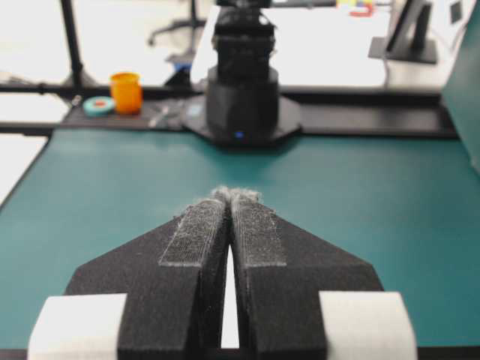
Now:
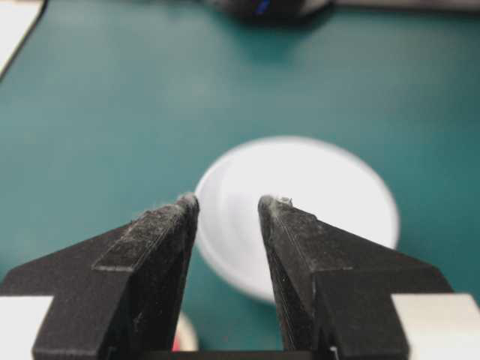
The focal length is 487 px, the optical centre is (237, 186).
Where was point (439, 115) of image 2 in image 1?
[397, 217]
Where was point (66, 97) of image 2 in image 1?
[66, 210]
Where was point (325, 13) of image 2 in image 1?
[293, 140]
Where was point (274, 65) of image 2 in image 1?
[251, 181]
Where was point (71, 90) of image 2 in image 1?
[71, 205]
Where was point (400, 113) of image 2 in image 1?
[363, 217]
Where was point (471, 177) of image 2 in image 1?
[429, 268]
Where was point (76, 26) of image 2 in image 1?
[77, 154]
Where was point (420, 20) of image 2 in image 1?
[375, 144]
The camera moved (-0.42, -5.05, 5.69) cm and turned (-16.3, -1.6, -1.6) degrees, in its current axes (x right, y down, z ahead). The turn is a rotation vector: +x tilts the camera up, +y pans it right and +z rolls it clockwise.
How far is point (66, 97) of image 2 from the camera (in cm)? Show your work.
Match in image 1: (66, 210)
Lens distortion: small
With the camera's turn undone = (66, 210) rotated by (16.3, 1.6, 1.6) degrees = (78, 65)
Shift in y = 65 - 97 = -32 px
Pixels from centre = 65 - 186 = -121 px
Depth = (focal length · move down - pixels from centre · move ahead) / shift = (487 · (-5.05) - (-121) · 5.69) / (-32) = (-2459.35 - (-688.49)) / (-32) = -1770.86 / (-32) = 55.3 cm
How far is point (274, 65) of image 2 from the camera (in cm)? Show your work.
Match in image 1: (251, 181)
Lens distortion: small
With the camera's turn undone = (251, 181) rotated by (16.3, 1.6, 1.6) degrees = (268, 39)
Shift in y = 39 - 65 = -26 px
Pixels from centre = 39 - 186 = -147 px
Depth = (focal length · move down - pixels from centre · move ahead) / shift = (487 · (-5.05) - (-147) · 5.69) / (-26) = (-2459.35 - (-836.43)) / (-26) = -1622.92 / (-26) = 62.4 cm
